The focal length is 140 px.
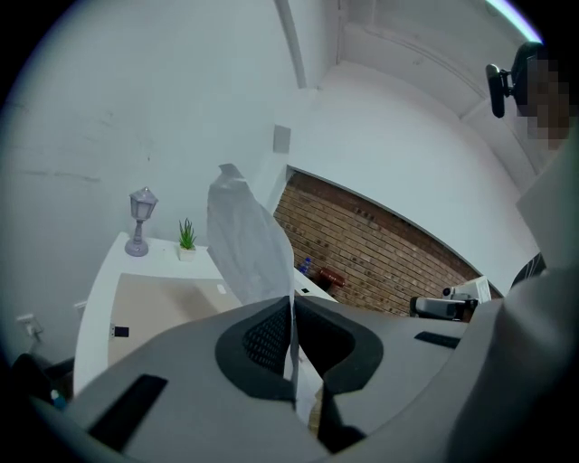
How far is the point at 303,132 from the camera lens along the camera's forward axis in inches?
40.32

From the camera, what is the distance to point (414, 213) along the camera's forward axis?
35.13 inches

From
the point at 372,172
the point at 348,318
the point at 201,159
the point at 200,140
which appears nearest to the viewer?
the point at 348,318

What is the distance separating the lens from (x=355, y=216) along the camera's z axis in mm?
1123

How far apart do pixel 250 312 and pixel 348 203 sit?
1224 millimetres

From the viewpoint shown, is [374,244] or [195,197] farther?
[374,244]

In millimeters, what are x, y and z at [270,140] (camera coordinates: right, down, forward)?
(-157, -703, 949)

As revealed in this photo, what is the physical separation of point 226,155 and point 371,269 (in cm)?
139.7

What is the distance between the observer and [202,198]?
2.113ft

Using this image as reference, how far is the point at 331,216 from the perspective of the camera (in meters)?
1.166

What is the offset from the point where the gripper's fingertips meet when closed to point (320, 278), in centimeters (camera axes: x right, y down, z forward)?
(24.3, 34.7, 96.1)

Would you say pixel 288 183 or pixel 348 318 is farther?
pixel 288 183

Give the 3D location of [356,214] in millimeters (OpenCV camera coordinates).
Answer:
(583, -137, 1120)

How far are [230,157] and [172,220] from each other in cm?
45.7

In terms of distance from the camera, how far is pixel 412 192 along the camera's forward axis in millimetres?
880

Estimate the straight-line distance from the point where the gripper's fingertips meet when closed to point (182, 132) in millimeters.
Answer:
674

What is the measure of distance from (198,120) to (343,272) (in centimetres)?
141.1

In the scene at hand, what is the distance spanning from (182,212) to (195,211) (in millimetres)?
81

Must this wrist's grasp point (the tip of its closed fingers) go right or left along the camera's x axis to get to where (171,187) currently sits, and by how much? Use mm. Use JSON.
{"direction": "left", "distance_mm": 511}

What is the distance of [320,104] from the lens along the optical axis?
0.976 meters

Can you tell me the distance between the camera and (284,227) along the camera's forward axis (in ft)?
4.107

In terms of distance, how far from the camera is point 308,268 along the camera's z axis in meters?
1.213

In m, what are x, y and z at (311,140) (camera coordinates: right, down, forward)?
(0.180, -0.755, 1.018)

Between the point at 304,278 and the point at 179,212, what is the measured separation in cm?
70.7

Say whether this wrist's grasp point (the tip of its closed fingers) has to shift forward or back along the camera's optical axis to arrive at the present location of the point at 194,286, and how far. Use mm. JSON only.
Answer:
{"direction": "forward", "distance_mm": 188}

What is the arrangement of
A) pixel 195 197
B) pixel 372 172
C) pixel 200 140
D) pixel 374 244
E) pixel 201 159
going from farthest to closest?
pixel 374 244, pixel 372 172, pixel 195 197, pixel 201 159, pixel 200 140

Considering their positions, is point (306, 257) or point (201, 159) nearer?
point (201, 159)
